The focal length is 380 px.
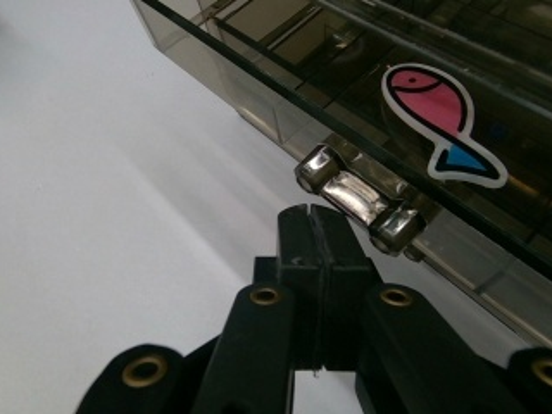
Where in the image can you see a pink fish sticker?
(442, 121)

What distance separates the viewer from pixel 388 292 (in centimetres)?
7.3

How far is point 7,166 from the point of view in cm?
24.2

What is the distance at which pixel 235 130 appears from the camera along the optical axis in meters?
0.223

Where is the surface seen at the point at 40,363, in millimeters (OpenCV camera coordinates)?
(-116, 77, 180)

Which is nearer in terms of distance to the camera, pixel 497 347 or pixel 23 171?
pixel 497 347

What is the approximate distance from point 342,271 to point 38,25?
35.4 centimetres

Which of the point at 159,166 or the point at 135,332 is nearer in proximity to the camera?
the point at 135,332

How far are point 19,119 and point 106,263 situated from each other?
143 millimetres

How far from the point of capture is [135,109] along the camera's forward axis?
24.5cm

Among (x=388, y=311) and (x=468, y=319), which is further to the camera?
(x=468, y=319)

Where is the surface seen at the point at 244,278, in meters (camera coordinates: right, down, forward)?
(-0.016, 0.035, 0.182)

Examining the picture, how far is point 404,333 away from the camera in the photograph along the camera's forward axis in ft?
0.202

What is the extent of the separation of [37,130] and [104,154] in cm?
6.3

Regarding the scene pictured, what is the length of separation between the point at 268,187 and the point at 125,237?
0.273ft

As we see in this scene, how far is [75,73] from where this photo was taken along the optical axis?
0.893 feet

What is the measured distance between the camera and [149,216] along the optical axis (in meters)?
0.207

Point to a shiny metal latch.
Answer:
[357, 202]

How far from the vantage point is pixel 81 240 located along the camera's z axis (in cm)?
20.7
